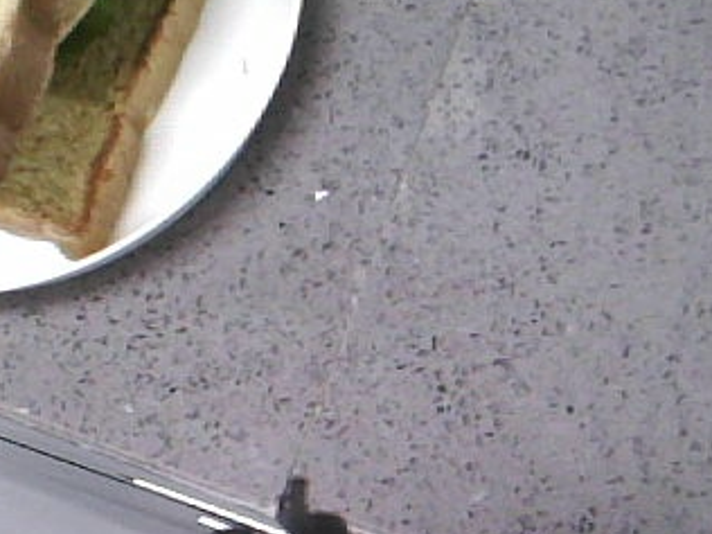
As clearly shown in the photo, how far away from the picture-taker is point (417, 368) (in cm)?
29.1

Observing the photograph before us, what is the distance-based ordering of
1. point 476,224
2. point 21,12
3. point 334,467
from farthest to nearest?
1. point 476,224
2. point 334,467
3. point 21,12

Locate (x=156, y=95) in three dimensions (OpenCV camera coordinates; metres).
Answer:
(-0.057, -0.049, 0.317)

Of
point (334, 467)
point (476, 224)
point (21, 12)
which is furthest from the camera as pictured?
point (476, 224)

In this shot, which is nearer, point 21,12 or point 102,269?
point 21,12

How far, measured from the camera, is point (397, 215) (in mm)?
307

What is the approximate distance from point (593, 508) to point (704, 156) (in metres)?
0.10

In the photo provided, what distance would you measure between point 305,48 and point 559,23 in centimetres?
7.3

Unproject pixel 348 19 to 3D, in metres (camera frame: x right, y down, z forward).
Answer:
(-0.003, -0.073, 0.331)

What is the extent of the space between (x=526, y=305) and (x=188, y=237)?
95 mm

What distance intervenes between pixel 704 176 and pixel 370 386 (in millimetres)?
104

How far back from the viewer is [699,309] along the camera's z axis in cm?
29.0

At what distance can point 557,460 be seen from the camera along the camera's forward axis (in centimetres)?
27.9

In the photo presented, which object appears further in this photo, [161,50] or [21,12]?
[161,50]

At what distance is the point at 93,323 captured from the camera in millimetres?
303

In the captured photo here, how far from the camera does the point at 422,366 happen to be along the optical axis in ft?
0.95

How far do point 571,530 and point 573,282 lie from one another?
0.210 ft

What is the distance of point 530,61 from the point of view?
0.32m

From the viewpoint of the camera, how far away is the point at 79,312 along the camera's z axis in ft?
1.00

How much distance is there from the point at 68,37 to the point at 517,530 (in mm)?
179

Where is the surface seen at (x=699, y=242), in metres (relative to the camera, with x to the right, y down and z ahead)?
(0.088, -0.006, 0.297)

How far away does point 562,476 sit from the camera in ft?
0.91

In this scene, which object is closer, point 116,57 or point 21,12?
point 21,12
